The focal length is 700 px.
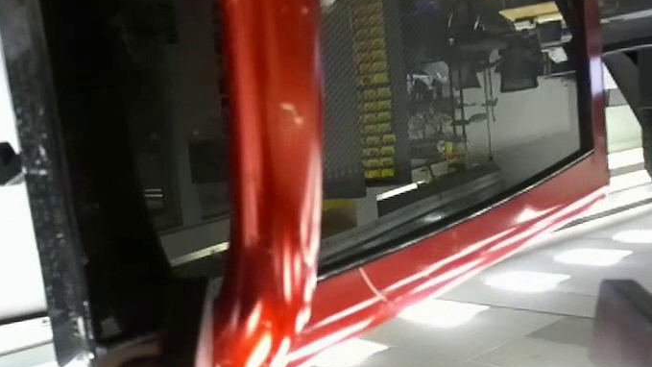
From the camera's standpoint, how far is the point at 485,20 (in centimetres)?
33.3

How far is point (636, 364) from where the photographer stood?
14.7cm

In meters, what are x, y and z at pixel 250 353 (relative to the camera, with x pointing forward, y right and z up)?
(0.146, -0.016, -0.036)

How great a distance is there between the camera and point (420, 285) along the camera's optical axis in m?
0.274

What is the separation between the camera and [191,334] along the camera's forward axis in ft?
0.417

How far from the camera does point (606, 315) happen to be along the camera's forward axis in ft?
0.528

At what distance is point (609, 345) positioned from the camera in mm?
159

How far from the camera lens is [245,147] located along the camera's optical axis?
0.461 feet

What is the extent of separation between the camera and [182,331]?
0.128m

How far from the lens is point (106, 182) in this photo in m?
0.150
